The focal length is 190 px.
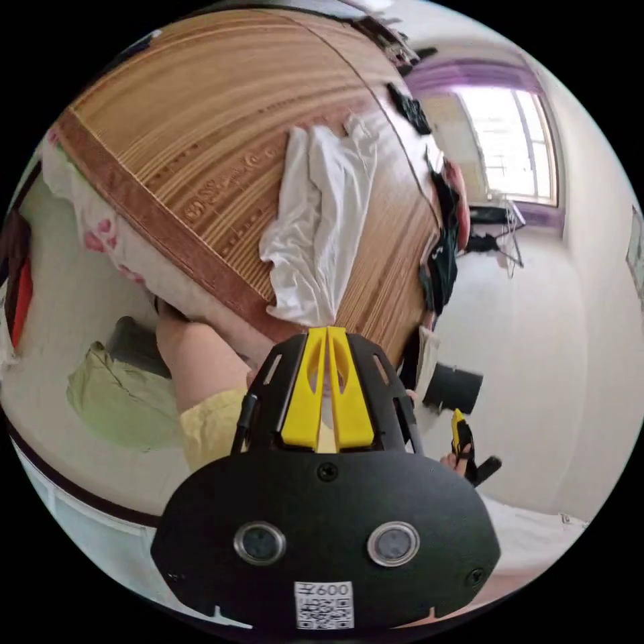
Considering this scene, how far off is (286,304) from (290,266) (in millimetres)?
122

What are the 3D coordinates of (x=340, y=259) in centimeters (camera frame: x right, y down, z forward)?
(5.6, -26.3, 69.1)

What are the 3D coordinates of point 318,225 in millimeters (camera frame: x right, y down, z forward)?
(-25, -350, 582)

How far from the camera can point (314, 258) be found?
611 mm

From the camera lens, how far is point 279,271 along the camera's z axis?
561mm

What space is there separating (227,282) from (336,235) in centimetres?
42.6

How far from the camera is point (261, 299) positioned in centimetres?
53.9

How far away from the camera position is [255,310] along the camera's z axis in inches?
21.21

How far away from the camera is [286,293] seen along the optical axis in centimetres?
58.5

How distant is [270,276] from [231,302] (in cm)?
13.5

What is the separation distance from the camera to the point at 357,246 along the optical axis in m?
0.727

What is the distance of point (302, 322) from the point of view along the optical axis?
24.99 inches

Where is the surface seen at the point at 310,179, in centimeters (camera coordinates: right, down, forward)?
(-5.3, -53.9, 55.8)

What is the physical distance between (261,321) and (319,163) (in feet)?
2.007

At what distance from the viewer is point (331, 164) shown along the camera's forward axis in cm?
56.6

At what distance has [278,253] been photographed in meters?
0.533
